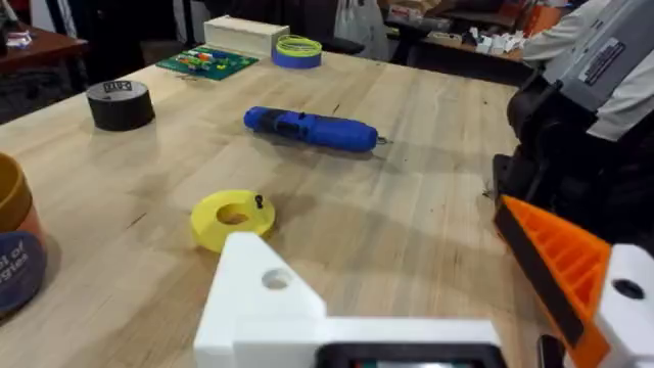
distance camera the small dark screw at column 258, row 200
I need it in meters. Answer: About 0.410 m.
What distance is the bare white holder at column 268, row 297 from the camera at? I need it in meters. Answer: The camera is 0.125 m from the bare white holder at column 268, row 297.
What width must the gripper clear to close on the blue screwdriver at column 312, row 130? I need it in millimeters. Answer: About 44 mm across.
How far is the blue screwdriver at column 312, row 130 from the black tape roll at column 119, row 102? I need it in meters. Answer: It comes to 0.285 m.
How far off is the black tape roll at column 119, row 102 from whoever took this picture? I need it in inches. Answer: Around 21.4 in.
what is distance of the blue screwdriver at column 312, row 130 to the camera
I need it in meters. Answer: It's 0.552 m away.
